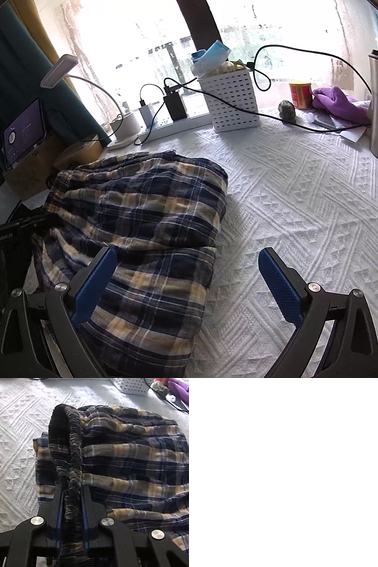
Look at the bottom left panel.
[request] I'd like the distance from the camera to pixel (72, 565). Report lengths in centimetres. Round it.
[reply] That's 10 centimetres.
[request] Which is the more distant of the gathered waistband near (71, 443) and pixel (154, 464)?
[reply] Pixel (154, 464) lies farther out.
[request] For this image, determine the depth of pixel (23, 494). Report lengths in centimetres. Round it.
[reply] Roughly 16 centimetres from the viewpoint.
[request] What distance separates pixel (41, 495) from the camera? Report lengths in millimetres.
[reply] 154 millimetres.
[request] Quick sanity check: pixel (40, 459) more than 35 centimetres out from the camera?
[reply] No
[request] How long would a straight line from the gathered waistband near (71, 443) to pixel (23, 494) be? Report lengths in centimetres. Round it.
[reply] It's about 9 centimetres.
